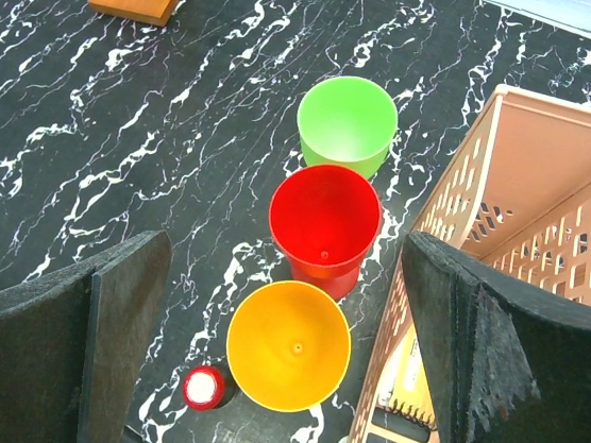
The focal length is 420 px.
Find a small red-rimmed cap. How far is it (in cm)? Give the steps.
Position in the image: (203, 384)
Opposite edges: (183, 387), (224, 387)
Apparent size = 224 - 183 = 41 px
Physical size ≈ 3.4 cm
Distance = focal length × physical size / apparent size = 420 × 3.4 / 41 = 34.8 cm
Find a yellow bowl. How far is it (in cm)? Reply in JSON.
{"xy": [288, 342], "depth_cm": 37.7}
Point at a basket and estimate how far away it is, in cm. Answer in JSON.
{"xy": [536, 196], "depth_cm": 30.0}
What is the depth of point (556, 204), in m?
0.298
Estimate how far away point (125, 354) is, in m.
0.116
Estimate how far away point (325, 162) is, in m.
0.333
